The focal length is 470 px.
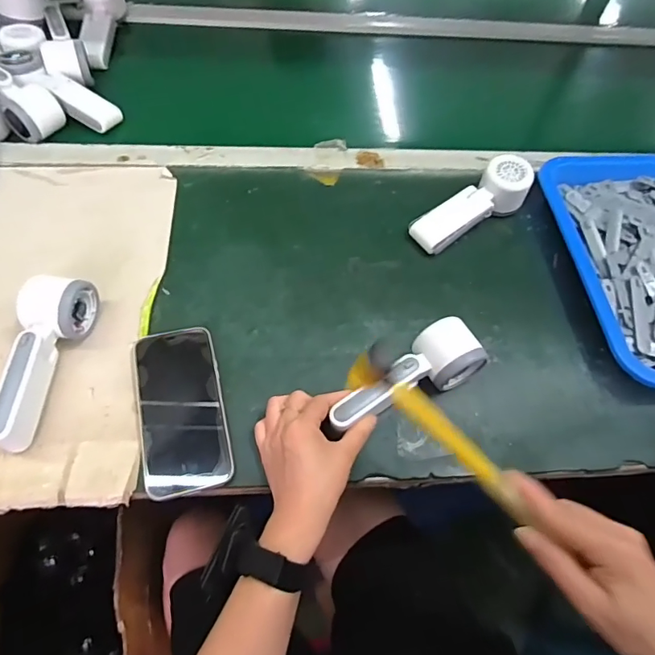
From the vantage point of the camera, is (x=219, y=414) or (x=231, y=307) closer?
(x=219, y=414)

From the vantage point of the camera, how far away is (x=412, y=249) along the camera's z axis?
1.887ft

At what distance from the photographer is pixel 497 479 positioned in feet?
1.117

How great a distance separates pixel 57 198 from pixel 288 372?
363 mm

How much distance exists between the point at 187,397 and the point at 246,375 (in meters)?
0.060

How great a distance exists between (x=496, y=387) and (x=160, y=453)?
33.5 cm

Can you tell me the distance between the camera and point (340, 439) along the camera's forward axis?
414 millimetres

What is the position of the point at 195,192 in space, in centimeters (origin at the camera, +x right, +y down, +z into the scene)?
(-16.6, -16.9, 59.2)

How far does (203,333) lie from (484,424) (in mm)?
297

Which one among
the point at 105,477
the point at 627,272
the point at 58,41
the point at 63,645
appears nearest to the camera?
the point at 105,477

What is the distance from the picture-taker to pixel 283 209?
1.935 ft

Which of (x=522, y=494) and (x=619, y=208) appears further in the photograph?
(x=619, y=208)

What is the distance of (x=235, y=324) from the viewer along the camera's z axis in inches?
19.92

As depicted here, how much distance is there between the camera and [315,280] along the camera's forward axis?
54.4 cm

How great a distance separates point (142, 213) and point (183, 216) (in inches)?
1.91

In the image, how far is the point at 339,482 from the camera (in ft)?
1.303

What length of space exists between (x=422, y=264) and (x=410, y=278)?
0.027m

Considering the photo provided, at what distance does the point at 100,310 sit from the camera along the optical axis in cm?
50.0

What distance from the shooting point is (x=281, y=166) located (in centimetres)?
62.7

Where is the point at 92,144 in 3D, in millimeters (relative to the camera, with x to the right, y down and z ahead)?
(-310, -241, 622)

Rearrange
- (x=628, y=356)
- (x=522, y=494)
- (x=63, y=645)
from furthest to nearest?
1. (x=63, y=645)
2. (x=628, y=356)
3. (x=522, y=494)

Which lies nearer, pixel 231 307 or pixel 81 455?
pixel 81 455

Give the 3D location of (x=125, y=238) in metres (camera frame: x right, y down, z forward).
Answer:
(-0.236, -0.104, 0.553)
